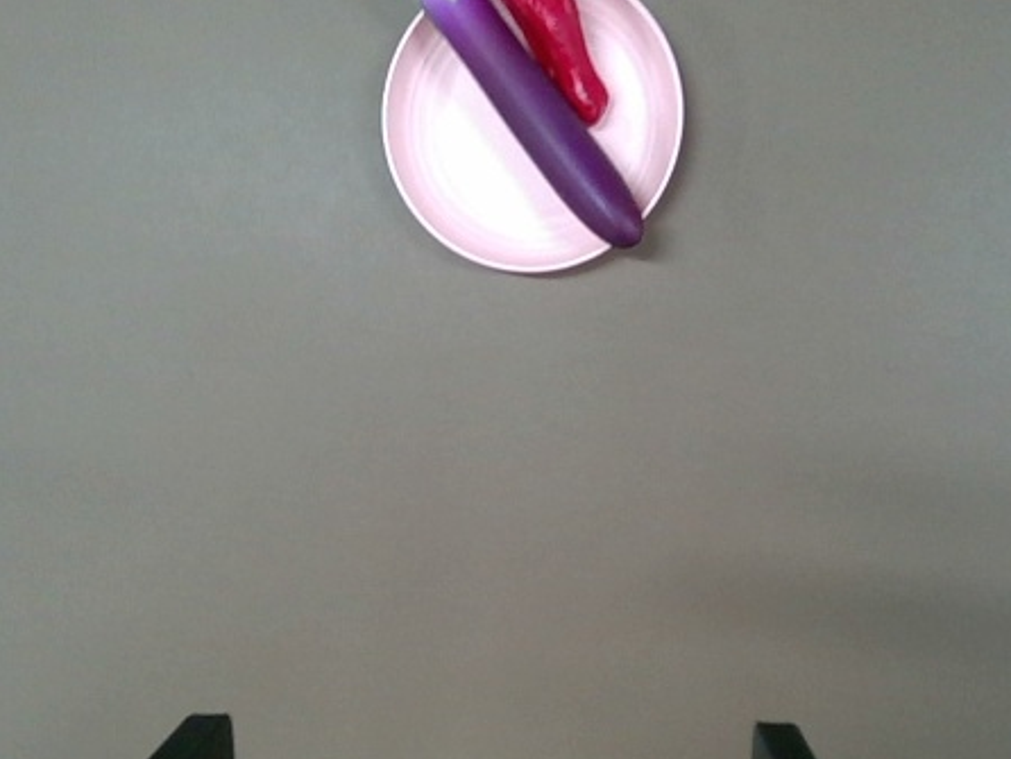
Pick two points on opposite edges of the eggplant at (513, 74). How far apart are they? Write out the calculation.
True size ~ 3.8 cm
Edges: (485, 96), (534, 60)
Size in pixels = sqrt((534 - 485)**2 + (96 - 60)**2) = 61 px
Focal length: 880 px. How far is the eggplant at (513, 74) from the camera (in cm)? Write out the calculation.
Depth = focal length * true size / size in pixels = 880 * 3.8 / 61 = 54.8 cm
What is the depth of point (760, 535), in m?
0.626
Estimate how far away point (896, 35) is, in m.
0.568
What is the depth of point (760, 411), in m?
0.613
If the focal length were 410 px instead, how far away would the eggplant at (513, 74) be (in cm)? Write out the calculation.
Depth = focal length * true size / size in pixels = 410 * 3.8 / 61 = 25.5 cm
